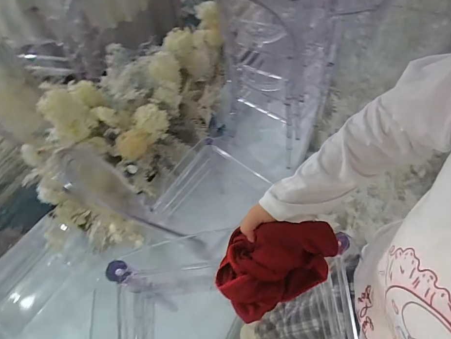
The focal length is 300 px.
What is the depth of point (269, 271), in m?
0.370
